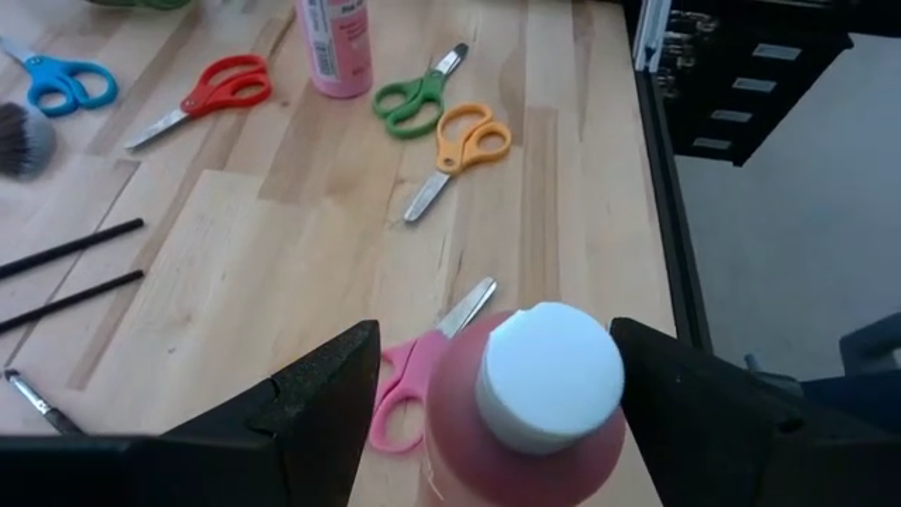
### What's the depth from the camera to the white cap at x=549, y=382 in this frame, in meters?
0.084 m

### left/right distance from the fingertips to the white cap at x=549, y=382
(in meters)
0.008 m right

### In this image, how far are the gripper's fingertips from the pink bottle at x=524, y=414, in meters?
0.029 m

